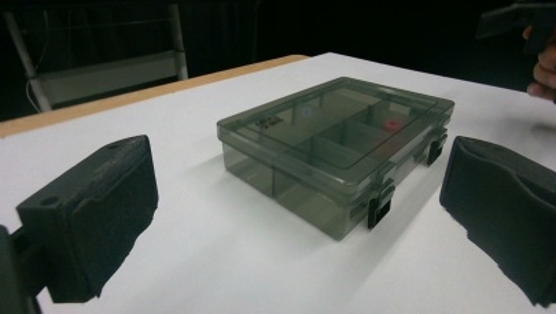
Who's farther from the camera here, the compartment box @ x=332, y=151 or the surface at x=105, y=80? the surface at x=105, y=80
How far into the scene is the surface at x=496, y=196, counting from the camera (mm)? around 71 millimeters
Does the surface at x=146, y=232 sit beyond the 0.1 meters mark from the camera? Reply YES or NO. YES
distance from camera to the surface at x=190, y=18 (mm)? around 2159 millimeters
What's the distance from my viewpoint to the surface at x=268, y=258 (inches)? around 7.5 inches
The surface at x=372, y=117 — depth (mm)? around 307 millimeters
